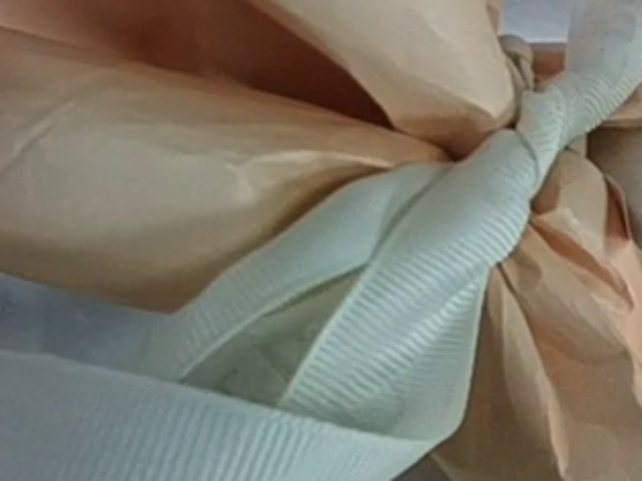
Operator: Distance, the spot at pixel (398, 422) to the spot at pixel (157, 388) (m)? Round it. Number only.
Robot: 0.03
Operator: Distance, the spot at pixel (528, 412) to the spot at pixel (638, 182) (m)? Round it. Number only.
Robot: 0.04
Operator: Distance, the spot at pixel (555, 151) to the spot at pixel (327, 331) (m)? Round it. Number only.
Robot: 0.04
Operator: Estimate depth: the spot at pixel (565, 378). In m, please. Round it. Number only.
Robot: 0.09
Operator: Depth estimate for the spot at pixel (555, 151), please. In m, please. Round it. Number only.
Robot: 0.09
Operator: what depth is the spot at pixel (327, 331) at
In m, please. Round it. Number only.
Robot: 0.07
